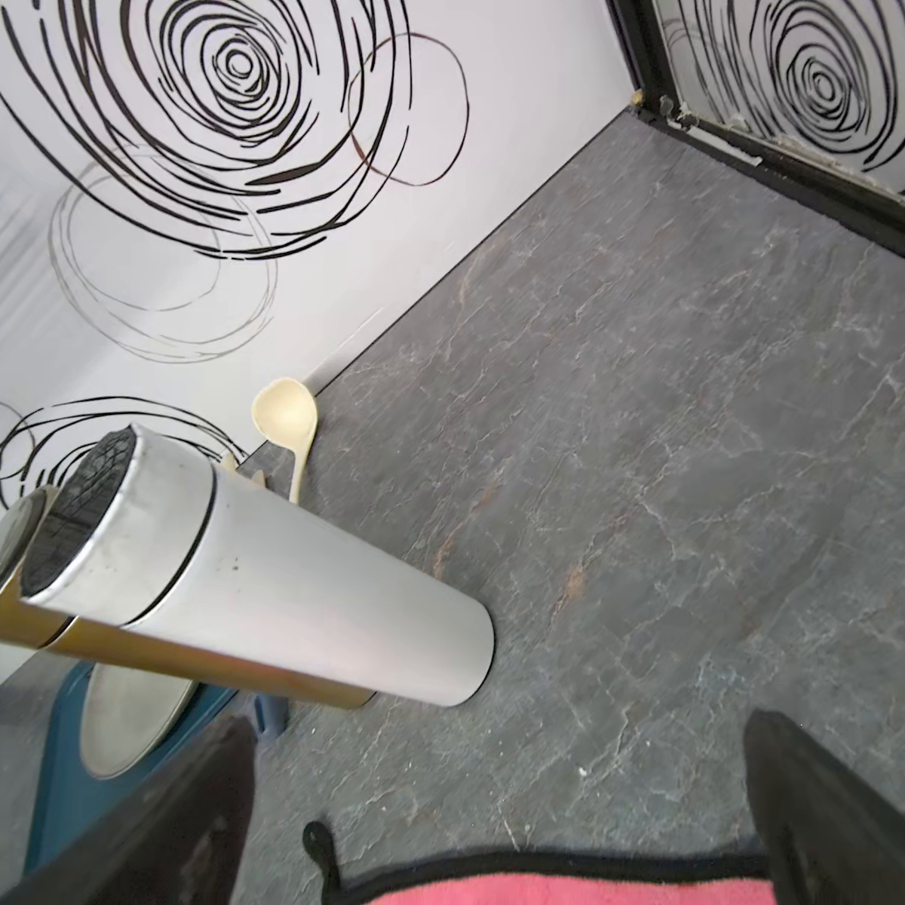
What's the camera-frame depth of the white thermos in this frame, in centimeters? 20.8
